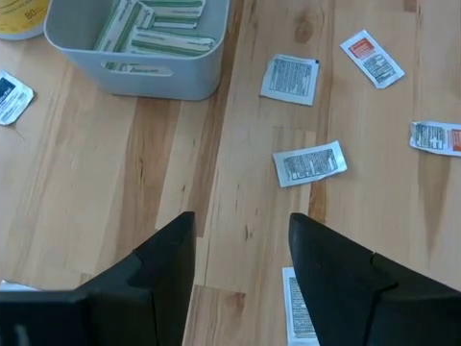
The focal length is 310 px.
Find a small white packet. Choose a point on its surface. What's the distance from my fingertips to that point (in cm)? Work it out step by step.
Where the fingertips would meet: at (247, 229), depth ≈ 11.0 cm
Small white packet: at (362, 48), depth ≈ 30.9 cm
Ahead = object depth - fingertip depth = 30.9 - 11.0 = 19.9 cm
Right of the fingertips ≈ 13.4 cm
Down from the fingertips ≈ -14.5 cm
Distance = √(ahead² + right² + down²) = √(19.9² + 13.4² + (-14.5)²) = 28.0 cm
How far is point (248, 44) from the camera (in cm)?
31.5
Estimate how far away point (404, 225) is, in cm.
26.8
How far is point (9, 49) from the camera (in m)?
0.327
